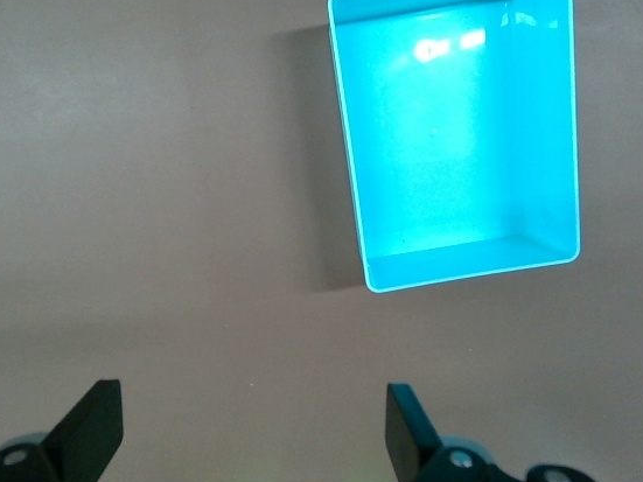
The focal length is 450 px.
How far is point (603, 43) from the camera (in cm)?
54.6
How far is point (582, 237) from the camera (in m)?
0.597
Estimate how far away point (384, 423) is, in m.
0.653
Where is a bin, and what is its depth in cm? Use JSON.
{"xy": [449, 145], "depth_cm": 57.3}
